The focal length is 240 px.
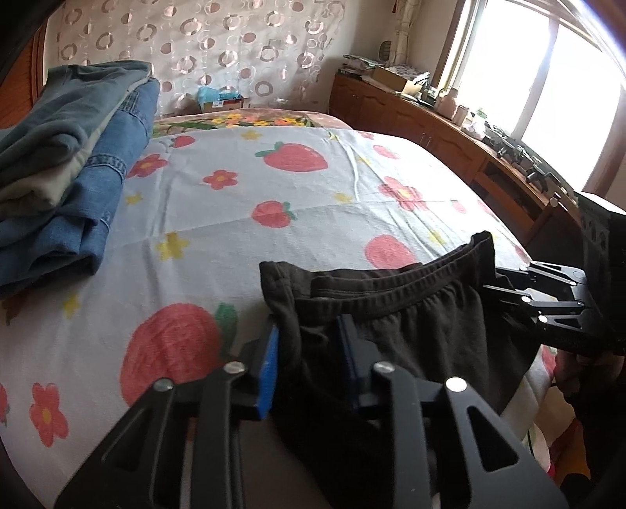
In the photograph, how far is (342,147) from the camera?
1.024ft

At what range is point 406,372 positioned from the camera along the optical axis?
0.069 m

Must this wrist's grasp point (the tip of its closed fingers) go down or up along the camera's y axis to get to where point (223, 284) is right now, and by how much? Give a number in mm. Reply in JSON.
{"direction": "up", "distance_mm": 20}

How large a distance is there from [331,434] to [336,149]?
318 millimetres

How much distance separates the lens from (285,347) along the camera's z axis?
104mm

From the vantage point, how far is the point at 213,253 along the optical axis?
15.4 centimetres

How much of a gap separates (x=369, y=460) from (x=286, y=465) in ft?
0.124

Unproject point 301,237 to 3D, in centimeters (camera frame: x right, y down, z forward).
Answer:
(-0.7, -1.7, 18.1)

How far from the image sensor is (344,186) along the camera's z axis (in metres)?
0.242

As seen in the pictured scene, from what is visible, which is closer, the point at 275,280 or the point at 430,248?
the point at 275,280

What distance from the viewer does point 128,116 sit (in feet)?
0.433

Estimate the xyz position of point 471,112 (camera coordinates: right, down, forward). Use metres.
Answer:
(1.077, -0.987, 1.106)

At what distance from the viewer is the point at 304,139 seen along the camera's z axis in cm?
30.7

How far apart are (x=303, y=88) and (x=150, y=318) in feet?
6.996

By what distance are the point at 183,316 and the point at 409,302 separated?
137mm

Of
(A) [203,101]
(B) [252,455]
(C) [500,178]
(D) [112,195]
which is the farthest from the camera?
(A) [203,101]

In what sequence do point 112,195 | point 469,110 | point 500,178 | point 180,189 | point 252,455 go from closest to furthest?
point 252,455, point 112,195, point 180,189, point 500,178, point 469,110

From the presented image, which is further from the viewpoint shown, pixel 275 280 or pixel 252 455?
pixel 275 280

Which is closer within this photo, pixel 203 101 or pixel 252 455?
pixel 252 455

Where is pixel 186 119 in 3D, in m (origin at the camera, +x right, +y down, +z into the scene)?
(-0.637, -0.720, 0.950)

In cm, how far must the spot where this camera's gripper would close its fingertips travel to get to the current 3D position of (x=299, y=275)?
2.8

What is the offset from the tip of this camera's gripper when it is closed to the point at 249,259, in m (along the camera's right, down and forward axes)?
(-0.041, -0.035, 0.027)

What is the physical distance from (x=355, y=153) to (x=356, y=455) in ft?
1.089

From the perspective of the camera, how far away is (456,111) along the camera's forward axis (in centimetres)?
115.0

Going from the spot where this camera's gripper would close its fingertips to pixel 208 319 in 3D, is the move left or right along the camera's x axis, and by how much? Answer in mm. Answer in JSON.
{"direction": "left", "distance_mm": 57}

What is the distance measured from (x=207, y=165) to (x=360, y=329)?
0.703ft

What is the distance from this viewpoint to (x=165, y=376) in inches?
3.81
